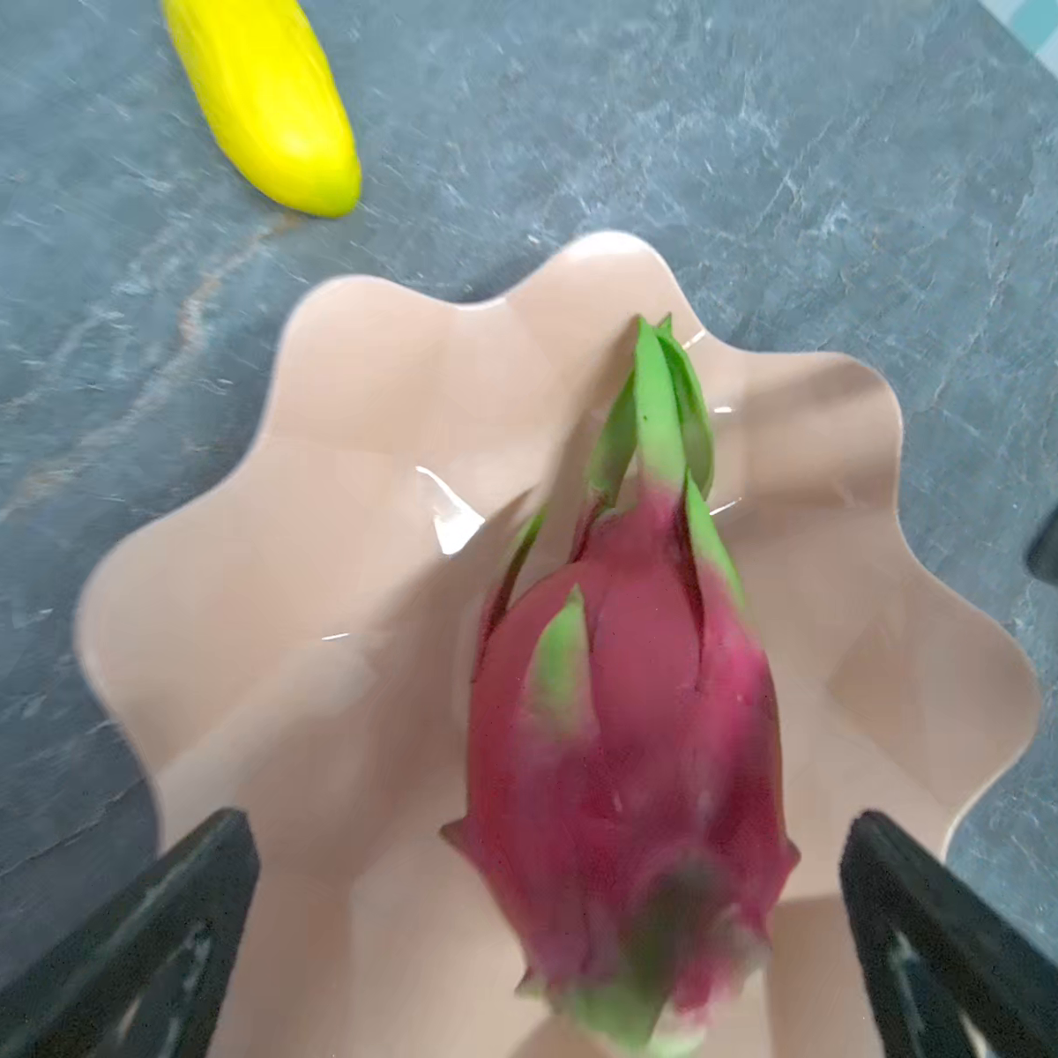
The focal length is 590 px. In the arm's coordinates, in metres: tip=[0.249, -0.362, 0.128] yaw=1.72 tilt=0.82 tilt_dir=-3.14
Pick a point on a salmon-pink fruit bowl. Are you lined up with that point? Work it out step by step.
Salmon-pink fruit bowl: at (278, 619)
Going straight down, the gripper lands at: (505, 822)
Gap right in the picture: about -0.066 m
Gap up in the picture: about 0.048 m
Picture right, in the arm's axes = (cos(yaw), sin(yaw)) = (cos(1.72), sin(1.72)) = (-0.149, 0.989)
Picture up, in the arm's axes = (-sin(yaw), cos(yaw)) = (-0.989, -0.149)
Move = gap right * picture right + gap up * picture up = -0.066 * (-0.149, 0.989) + 0.048 * (-0.989, -0.149) = (-0.038, -0.072) m
Goal = tip + move = (0.249, -0.362) + (-0.038, -0.072) = (0.211, -0.434) m
Length of the move = sqrt((-0.038)^2 + (-0.072)^2) = 0.081 m
Lined up (within 0.02 m)? 0.081 >= 0.02, so no
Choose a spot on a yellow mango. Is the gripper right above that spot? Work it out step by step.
Yellow mango: at (254, 60)
Going straight down, the gripper lands at: (505, 822)
Gap right in the picture: about -0.096 m
Gap up in the picture: about 0.241 m
Picture right, in the arm's axes = (cos(yaw), sin(yaw)) = (cos(1.72), sin(1.72)) = (-0.149, 0.989)
Picture up, in the arm's axes = (-sin(yaw), cos(yaw)) = (-0.989, -0.149)
Move = gap right * picture right + gap up * picture up = -0.096 * (-0.149, 0.989) + 0.241 * (-0.989, -0.149) = (-0.224, -0.131) m
Goal = tip + move = (0.249, -0.362) + (-0.224, -0.131) = (0.025, -0.493) m
Length of the move = sqrt((-0.224)^2 + (-0.131)^2) = 0.259 m
Lined up (within 0.02 m)? 0.259 >= 0.02, so no
